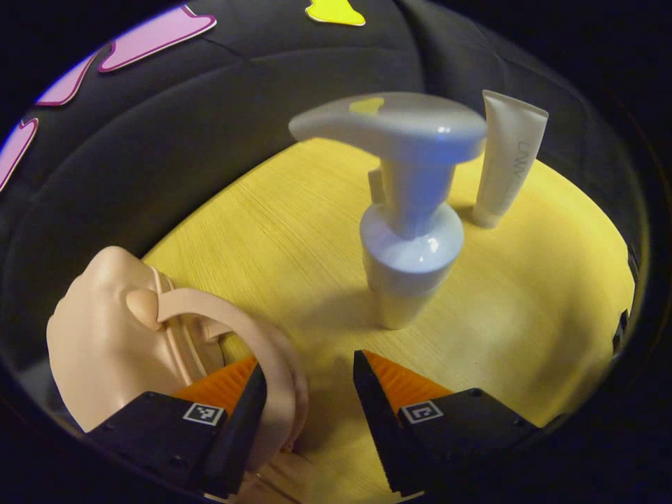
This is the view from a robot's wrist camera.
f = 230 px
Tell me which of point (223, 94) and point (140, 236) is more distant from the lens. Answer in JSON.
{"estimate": "point (140, 236)"}
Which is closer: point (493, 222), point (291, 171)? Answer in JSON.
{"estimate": "point (493, 222)"}
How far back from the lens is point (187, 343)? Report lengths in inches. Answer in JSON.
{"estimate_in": 4.9}
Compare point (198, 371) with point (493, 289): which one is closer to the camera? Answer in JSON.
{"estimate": "point (198, 371)"}
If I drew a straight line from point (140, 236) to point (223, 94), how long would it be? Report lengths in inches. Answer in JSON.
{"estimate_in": 11.7}
